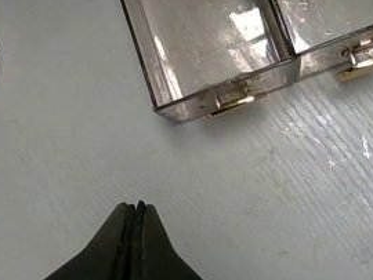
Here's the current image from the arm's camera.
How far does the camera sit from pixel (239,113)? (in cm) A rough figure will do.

Approximately 35 cm.

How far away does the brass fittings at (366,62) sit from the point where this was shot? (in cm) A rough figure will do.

Approximately 30 cm.

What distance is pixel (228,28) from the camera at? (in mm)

Approximately 359 mm.

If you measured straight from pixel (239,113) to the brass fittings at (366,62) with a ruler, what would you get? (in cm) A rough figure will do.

Approximately 9 cm.

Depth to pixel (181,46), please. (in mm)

Approximately 363 mm.

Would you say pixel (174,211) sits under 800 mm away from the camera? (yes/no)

Yes.

